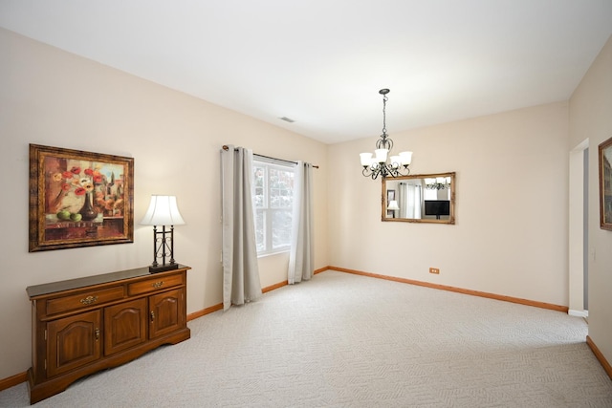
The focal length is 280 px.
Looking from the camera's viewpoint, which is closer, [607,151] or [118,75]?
[607,151]

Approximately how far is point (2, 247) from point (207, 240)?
1784mm

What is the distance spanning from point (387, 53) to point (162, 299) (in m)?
3.12

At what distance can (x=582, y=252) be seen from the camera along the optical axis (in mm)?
3438

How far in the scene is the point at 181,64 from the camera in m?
2.65

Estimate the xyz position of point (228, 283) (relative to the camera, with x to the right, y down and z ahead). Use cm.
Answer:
(-103, 104, 362)

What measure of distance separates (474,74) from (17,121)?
4.13m

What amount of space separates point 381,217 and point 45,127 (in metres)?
4.68

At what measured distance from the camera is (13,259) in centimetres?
217

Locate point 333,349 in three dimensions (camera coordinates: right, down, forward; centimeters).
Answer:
(27, 142, 269)

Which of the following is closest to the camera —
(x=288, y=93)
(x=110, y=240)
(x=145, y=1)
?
(x=145, y=1)

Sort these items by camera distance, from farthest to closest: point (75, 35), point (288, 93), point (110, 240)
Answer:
1. point (288, 93)
2. point (110, 240)
3. point (75, 35)

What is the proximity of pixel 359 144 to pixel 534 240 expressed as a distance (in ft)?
10.3

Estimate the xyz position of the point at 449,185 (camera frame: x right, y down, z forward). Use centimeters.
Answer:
(230, -29, 440)

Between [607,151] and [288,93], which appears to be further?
[288,93]

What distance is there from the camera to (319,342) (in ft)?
9.25

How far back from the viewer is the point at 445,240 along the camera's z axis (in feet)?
14.6

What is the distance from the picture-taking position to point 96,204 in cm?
259

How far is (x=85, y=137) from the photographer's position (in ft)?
8.37

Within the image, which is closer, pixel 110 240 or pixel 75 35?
pixel 75 35

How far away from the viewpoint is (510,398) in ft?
6.53

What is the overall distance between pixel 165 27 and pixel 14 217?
191cm

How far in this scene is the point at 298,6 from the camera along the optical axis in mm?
1869
